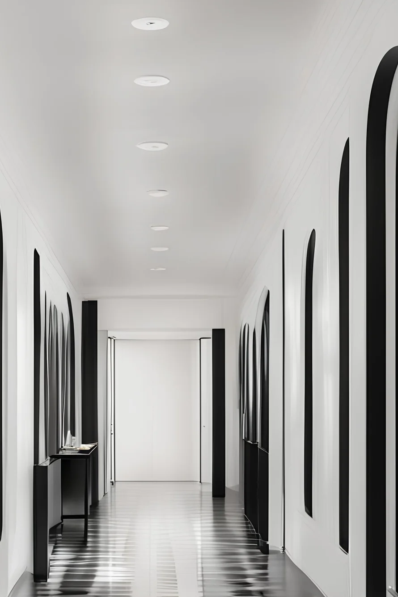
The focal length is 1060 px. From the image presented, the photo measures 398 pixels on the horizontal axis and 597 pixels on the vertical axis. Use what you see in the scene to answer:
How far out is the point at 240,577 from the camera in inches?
350

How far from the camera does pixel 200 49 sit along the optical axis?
21.9ft

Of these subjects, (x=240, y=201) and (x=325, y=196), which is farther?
(x=240, y=201)

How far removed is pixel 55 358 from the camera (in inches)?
579

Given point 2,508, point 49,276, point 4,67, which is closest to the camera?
point 4,67

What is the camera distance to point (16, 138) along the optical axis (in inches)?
339

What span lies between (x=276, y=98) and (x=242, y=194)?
3395mm

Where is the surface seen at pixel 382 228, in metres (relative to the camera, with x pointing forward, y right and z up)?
(6.38, 1.08, 0.41)

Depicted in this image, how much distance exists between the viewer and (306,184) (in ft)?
29.1

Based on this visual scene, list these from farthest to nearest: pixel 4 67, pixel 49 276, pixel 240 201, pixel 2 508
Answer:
1. pixel 49 276
2. pixel 240 201
3. pixel 2 508
4. pixel 4 67

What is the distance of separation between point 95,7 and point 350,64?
1.61 meters

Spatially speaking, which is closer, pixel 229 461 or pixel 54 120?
pixel 54 120

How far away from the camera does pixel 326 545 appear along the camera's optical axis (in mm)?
7845

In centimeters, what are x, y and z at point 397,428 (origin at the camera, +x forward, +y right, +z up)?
(627, 116, -76)

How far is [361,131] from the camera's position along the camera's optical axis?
252 inches

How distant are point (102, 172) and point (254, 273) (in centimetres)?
626

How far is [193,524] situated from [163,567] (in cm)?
392

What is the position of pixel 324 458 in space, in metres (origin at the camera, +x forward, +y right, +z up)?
(7.83, 0.92, -1.18)

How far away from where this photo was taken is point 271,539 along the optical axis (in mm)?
11193

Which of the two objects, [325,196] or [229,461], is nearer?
[325,196]

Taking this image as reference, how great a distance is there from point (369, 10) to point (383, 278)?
1586 millimetres

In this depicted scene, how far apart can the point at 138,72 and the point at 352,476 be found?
2974 mm

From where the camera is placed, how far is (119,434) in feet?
72.2
